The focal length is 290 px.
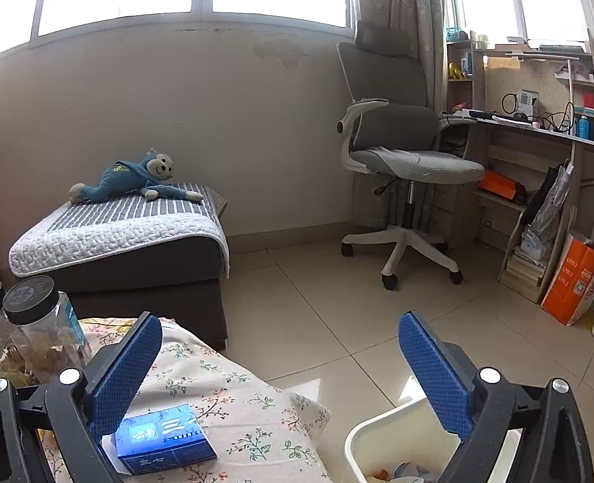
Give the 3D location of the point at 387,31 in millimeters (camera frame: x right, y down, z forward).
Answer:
(457, -1018, 1112)

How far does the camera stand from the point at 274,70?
1.108 metres

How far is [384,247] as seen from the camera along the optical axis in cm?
140.7

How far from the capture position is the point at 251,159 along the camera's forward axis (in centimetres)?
122.2

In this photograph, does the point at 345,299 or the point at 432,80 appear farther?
the point at 432,80

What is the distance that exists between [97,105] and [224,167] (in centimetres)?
61.6

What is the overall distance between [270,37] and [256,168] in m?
0.603

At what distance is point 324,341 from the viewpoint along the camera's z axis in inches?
32.33

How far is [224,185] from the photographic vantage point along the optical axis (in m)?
1.215

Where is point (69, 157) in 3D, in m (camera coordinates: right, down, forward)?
(-0.915, -0.336, 0.885)

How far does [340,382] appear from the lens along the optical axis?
0.676 m

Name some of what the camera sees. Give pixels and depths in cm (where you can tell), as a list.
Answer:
- blue box (163, 439): 23.4 cm
- office chair (400, 162): 90.5 cm
- desk (533, 133)
- white bin (381, 451): 33.3 cm

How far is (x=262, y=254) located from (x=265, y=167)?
0.395m

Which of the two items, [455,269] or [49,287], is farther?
[455,269]

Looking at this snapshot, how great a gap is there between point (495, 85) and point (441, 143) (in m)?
0.574

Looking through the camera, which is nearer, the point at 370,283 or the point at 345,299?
the point at 345,299

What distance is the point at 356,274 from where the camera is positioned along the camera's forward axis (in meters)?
1.178

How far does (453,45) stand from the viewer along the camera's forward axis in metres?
1.313
